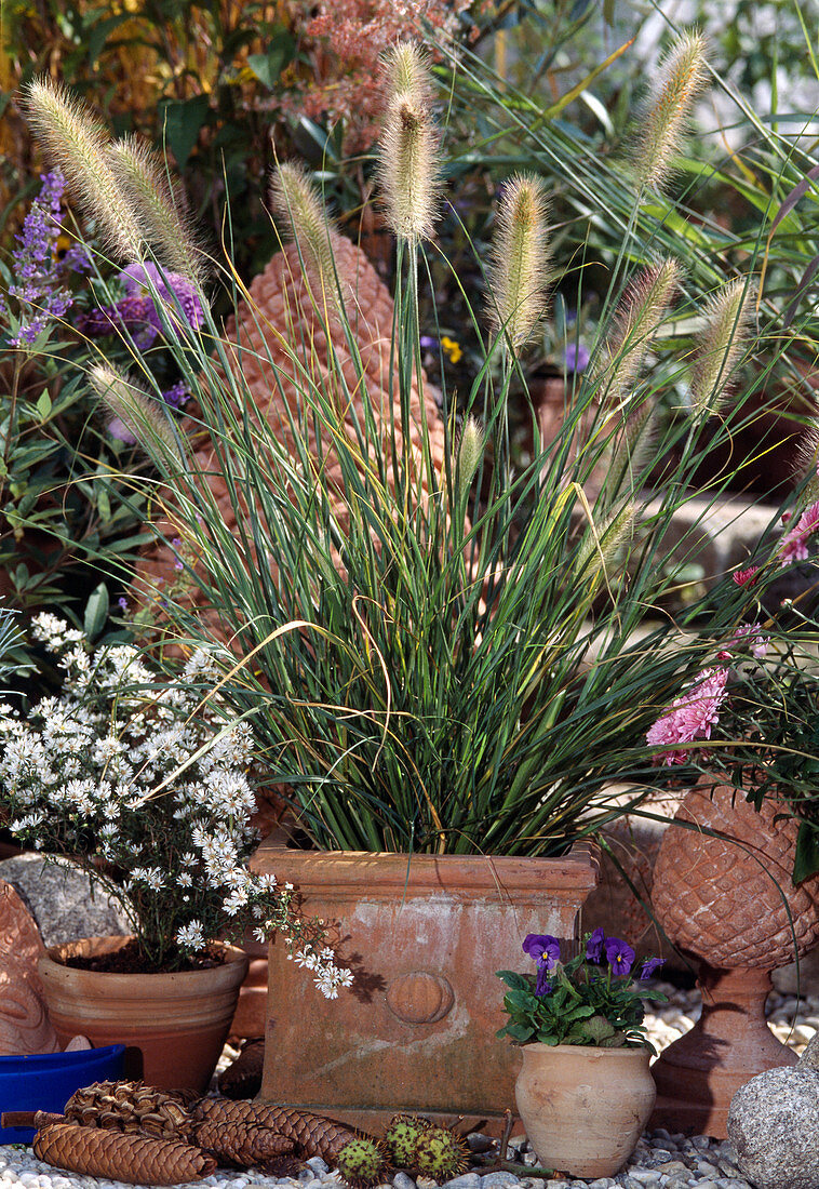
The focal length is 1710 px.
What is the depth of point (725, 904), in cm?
139.3
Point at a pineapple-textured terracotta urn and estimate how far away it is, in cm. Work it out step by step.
Pixel: (726, 947)
Edges: (709, 1132), (740, 789)
Size in pixels = √((740 - 709)² + (1132 - 789)²) = 344 px
Actual size ≈ 28.3 cm
Depth = focal length × actual size / size in pixels = 1710 × 28.3 / 344 = 140.7 cm
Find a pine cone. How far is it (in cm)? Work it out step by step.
Pixel: (283, 1124)
Edges: (199, 1104), (358, 1137)
Size in pixels = √((358 - 199)² + (1137 - 1104)²) = 162 px
Actual size ≈ 12.4 cm
Depth = focal length × actual size / size in pixels = 1710 × 12.4 / 162 = 130.9 cm
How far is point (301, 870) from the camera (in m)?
1.35
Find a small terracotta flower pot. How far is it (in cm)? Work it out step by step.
Pixel: (145, 1011)
Edges: (43, 985), (226, 1034)
Size in pixels = √((226 - 43)² + (1034 - 985)²) = 189 px
Actual size ≈ 16.0 cm
Depth = focal length × actual size / size in pixels = 1710 × 16.0 / 189 = 144.8 cm
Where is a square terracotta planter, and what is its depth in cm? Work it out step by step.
Pixel: (408, 978)
Edges: (278, 1103), (588, 843)
Size in pixels = √((588 - 278)² + (1103 - 843)²) = 405 px
Actual size ≈ 32.0 cm
Depth = focal length × actual size / size in pixels = 1710 × 32.0 / 405 = 135.1 cm
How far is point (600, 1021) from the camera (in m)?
1.27
